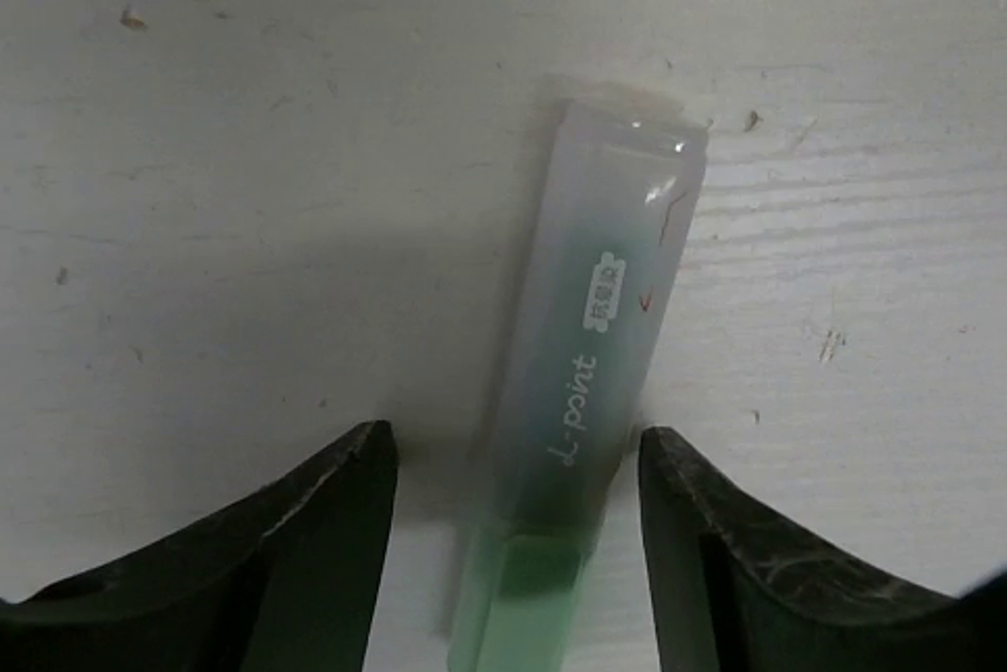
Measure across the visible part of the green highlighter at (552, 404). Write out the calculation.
Real size: about 2.3 cm
Endpoints: (501, 392), (630, 424)
Size in the image = sqrt((630 - 501)^2 + (424 - 392)^2) = 133 px
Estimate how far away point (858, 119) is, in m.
0.131
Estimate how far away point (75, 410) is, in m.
0.142
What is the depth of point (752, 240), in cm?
13.9
